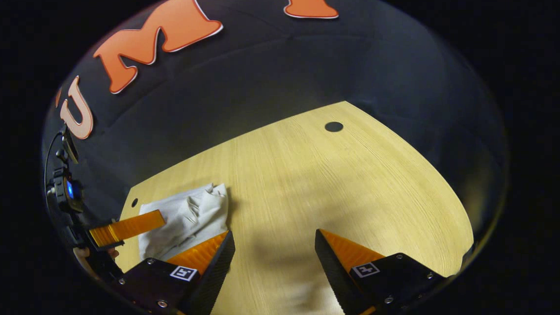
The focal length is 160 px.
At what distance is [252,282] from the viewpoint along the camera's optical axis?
171mm

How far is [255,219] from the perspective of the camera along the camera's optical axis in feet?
0.880

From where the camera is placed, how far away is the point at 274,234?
0.236 metres

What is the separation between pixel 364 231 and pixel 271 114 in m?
0.481

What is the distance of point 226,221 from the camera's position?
28.0cm

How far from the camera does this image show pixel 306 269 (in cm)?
17.5

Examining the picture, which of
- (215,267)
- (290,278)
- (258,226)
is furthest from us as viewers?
(258,226)

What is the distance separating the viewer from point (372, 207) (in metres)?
0.219

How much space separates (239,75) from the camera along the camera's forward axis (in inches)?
15.72

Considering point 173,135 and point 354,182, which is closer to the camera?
point 354,182

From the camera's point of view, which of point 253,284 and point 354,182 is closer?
point 253,284

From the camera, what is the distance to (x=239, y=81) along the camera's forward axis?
1.360ft

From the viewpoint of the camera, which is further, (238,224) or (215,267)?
(238,224)

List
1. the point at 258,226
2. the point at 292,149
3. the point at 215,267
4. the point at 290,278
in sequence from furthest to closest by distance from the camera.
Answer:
1. the point at 292,149
2. the point at 258,226
3. the point at 290,278
4. the point at 215,267

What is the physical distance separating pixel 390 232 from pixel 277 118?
1.671 ft

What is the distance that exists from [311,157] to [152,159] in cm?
62.5

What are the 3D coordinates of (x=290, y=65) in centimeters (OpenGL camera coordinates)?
(3.6, 32.3, -40.6)

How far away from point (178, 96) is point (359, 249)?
1.862 ft

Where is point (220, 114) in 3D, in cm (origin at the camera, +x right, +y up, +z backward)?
(-19.7, 16.9, -48.5)

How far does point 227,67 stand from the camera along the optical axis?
0.367m

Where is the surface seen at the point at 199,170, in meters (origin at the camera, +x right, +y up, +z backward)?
(-0.253, -0.046, -0.448)

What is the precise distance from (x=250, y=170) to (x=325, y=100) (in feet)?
1.321

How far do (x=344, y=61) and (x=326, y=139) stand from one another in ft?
1.107
